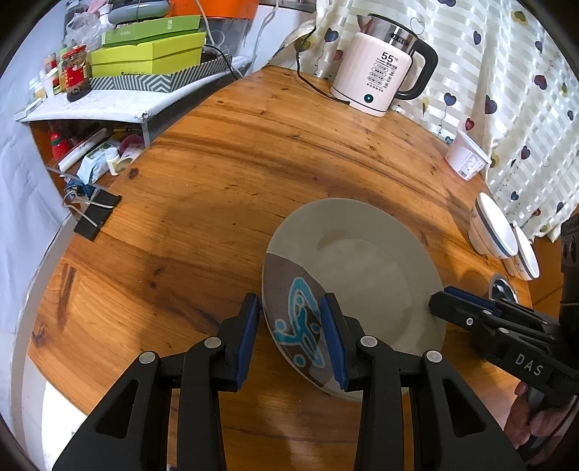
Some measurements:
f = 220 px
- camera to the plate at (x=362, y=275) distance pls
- 15.9 cm
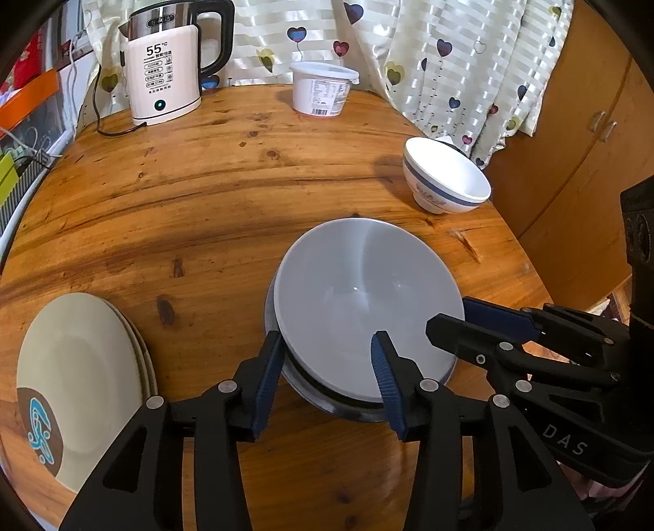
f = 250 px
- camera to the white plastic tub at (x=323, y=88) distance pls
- 31.8 cm
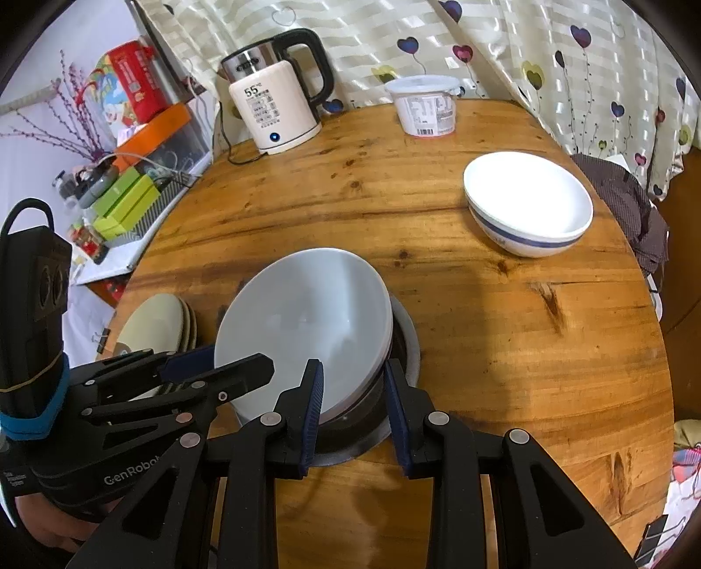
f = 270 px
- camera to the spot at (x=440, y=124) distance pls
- 32.5 cm
